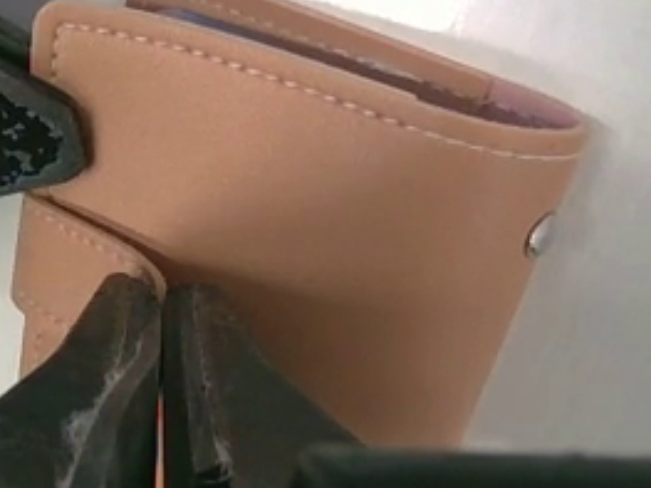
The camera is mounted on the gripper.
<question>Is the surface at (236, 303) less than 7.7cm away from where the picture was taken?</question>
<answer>no</answer>
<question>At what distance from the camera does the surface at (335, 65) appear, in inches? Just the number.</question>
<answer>5.7</answer>
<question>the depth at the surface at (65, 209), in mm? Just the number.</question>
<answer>160</answer>
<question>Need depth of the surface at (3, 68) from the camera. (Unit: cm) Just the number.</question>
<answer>13.7</answer>
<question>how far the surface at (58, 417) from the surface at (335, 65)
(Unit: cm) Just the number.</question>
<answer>7.6</answer>
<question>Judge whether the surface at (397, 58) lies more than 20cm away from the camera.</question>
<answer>no</answer>
